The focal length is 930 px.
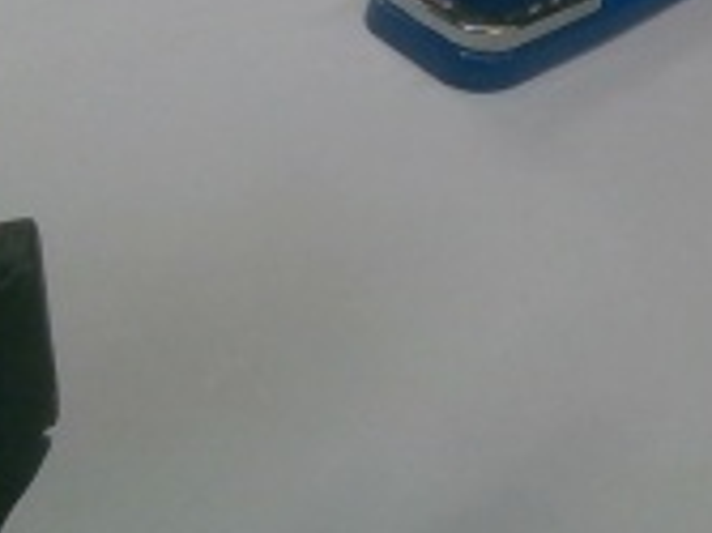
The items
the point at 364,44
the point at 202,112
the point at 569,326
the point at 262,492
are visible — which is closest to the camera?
the point at 262,492

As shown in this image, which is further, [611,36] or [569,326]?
[611,36]

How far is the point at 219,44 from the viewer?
26.9 cm

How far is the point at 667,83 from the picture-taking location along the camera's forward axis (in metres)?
0.255

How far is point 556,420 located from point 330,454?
44 mm

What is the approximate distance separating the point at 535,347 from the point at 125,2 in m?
0.175

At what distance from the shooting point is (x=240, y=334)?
19.4 cm

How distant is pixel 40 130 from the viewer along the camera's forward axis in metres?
0.241

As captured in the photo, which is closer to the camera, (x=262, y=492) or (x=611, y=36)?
(x=262, y=492)

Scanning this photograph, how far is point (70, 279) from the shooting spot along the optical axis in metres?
0.205

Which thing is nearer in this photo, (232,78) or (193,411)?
(193,411)

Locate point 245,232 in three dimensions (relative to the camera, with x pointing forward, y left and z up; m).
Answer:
(0.215, 0.026, 0.008)

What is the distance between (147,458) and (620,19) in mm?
185

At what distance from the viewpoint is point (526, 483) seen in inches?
6.71

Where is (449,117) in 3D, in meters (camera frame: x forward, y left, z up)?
(0.244, -0.025, 0.040)

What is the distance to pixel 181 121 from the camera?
0.243 metres

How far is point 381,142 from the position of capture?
23.6cm

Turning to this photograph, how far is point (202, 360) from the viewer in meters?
0.189

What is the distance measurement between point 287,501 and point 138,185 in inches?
3.68

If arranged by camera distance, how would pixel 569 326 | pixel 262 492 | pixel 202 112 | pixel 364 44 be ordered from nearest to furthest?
1. pixel 262 492
2. pixel 569 326
3. pixel 202 112
4. pixel 364 44

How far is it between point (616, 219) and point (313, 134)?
0.259 ft

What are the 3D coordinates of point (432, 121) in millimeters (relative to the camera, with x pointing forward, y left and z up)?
(243, -20, 38)

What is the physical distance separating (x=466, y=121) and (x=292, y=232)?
0.198ft
